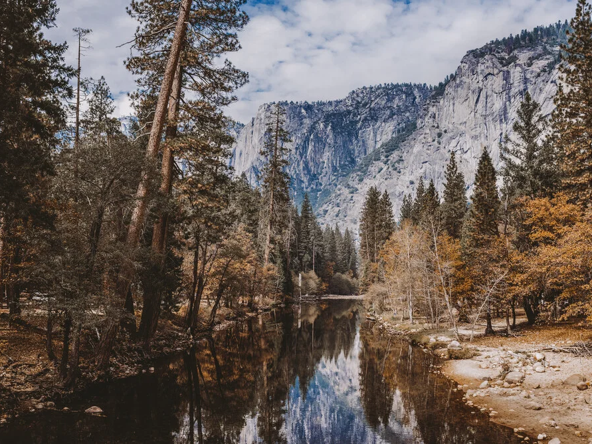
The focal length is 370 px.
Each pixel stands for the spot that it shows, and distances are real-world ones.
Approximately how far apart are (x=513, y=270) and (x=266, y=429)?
61.1ft

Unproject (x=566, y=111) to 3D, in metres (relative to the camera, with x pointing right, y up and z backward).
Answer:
(17.11, 7.00, -23.10)

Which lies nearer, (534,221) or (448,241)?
(534,221)

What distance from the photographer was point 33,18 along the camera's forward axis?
13.7 metres

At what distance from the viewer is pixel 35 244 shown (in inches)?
469

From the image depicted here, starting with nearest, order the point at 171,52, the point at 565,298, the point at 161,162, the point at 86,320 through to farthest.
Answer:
1. the point at 86,320
2. the point at 171,52
3. the point at 161,162
4. the point at 565,298

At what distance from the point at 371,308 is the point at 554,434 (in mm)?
42141

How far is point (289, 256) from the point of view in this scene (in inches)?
2369

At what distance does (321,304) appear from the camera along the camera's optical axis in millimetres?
60676

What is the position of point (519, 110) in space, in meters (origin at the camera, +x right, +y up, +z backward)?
(17.70, 8.87, -29.03)

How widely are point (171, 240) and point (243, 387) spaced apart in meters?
10.2

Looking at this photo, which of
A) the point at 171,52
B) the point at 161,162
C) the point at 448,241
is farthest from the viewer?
the point at 448,241

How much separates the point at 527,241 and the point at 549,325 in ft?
18.8

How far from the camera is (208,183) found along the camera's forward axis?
1601 centimetres

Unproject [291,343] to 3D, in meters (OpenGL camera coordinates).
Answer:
(-0.33, -8.64, -26.43)

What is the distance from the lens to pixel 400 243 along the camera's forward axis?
33.7m

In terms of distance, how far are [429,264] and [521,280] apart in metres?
6.30

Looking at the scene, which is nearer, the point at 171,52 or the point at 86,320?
the point at 86,320

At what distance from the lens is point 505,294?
74.1 ft

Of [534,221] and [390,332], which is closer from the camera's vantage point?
[534,221]

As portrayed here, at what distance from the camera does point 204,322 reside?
1180 inches

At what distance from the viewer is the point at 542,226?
2295 centimetres

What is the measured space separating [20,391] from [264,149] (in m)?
30.6
